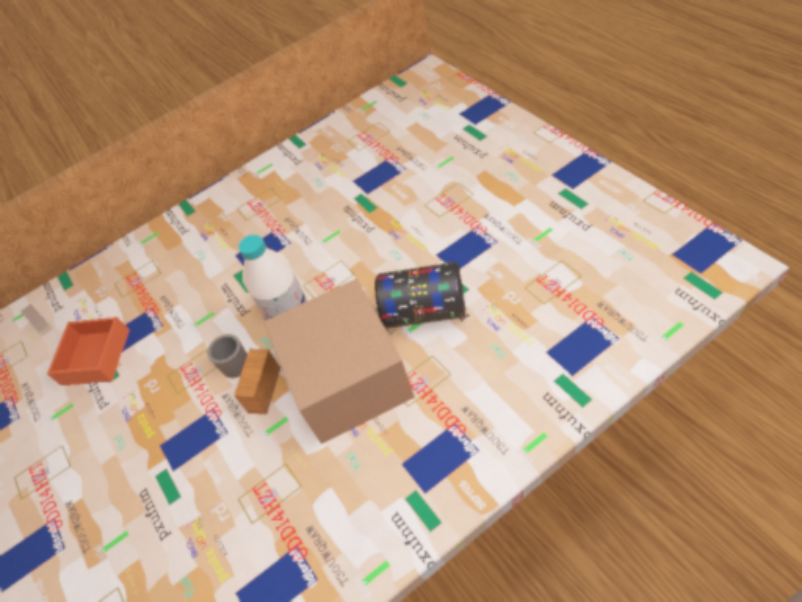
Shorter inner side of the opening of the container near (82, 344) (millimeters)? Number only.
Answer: 71
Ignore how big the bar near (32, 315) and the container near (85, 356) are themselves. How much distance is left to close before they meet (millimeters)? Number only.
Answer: 55
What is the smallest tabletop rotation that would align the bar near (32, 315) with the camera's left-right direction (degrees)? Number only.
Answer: 44
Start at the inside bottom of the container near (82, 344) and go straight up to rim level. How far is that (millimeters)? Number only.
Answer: 29
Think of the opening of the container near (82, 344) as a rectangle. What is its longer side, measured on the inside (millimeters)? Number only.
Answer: 79
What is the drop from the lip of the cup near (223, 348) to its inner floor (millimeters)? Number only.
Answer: 39
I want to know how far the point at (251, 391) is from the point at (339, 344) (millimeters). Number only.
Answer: 130
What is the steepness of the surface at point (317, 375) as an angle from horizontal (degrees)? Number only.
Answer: 0
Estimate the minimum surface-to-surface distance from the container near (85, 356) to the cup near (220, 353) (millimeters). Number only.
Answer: 159
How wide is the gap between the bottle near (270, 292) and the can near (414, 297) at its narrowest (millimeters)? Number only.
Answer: 97
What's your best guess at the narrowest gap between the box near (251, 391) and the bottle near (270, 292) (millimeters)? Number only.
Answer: 37
